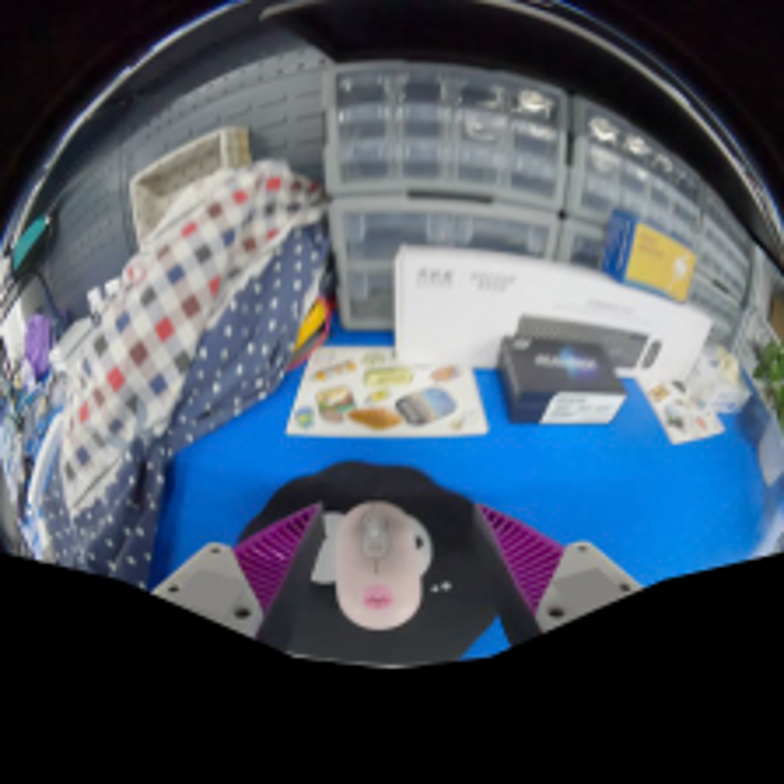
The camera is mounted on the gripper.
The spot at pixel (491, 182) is 0.23 m above the work surface.
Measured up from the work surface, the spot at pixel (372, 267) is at 0.11 m.
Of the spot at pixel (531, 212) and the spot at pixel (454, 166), the spot at pixel (531, 212) is lower.
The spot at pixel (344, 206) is 0.19 m above the work surface.
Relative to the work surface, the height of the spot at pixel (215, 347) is 0.09 m.
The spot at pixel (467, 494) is 0.00 m above the work surface.
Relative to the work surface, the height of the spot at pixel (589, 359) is 0.05 m.
